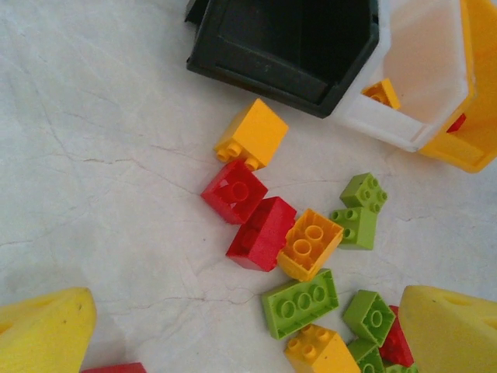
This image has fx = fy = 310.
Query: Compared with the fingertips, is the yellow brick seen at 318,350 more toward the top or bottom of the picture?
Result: bottom
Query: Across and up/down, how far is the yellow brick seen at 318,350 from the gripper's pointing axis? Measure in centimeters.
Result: right 5.1 cm and down 12.1 cm
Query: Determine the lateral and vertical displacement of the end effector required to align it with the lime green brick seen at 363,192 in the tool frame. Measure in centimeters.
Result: right 10.4 cm and down 4.9 cm
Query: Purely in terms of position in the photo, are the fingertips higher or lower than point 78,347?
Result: higher
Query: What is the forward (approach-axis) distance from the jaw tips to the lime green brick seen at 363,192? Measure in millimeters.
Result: 170 mm
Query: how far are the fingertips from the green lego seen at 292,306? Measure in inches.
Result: 5.7 in
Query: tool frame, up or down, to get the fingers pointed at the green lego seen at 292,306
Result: down
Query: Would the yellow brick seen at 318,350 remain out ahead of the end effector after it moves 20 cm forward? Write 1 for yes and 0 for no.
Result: 0
